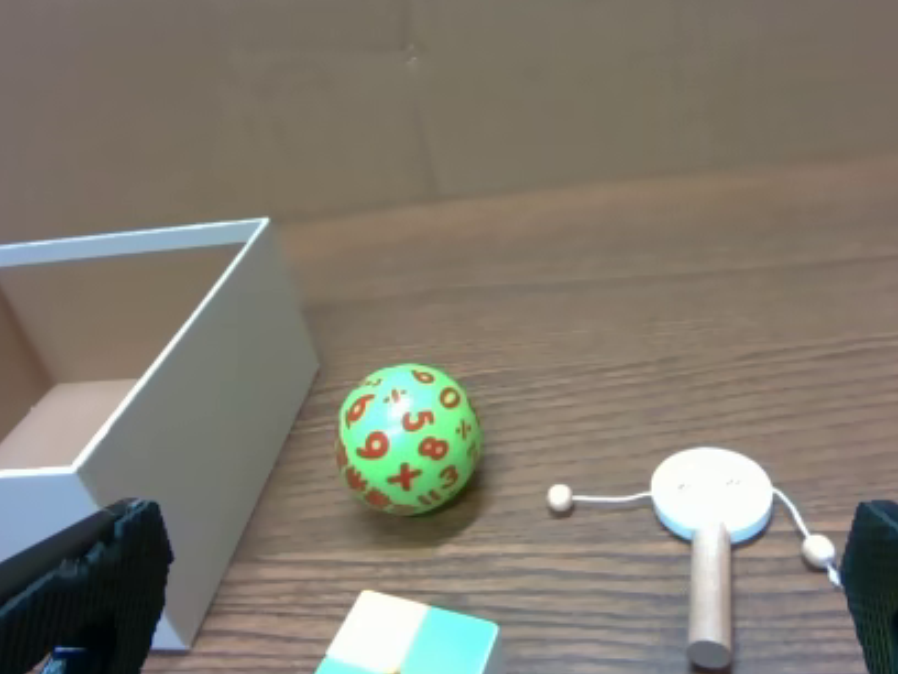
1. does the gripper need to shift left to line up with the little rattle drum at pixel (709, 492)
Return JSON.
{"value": false}
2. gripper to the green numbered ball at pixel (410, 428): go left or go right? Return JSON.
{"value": "left"}
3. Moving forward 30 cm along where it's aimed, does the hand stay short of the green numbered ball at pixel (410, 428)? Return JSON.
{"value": false}
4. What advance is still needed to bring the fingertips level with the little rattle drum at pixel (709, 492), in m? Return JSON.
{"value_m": 0.168}
